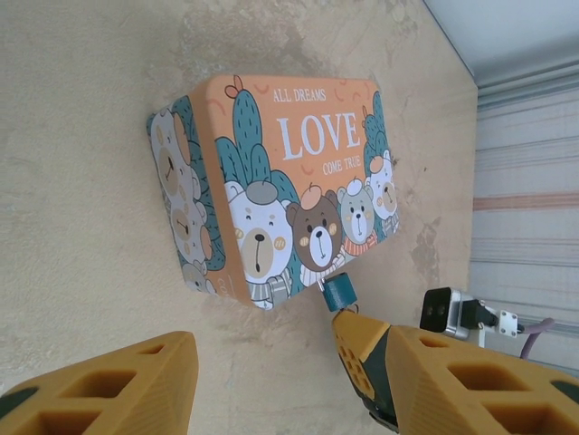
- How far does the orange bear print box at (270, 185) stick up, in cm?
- approximately 7.4 cm
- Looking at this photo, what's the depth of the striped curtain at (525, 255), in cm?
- approximately 65.7 cm
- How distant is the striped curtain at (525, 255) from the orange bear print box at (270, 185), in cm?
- approximately 65.3 cm
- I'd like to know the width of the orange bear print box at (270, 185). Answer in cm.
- approximately 12.7 cm
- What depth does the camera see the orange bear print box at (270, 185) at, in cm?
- approximately 20.1 cm
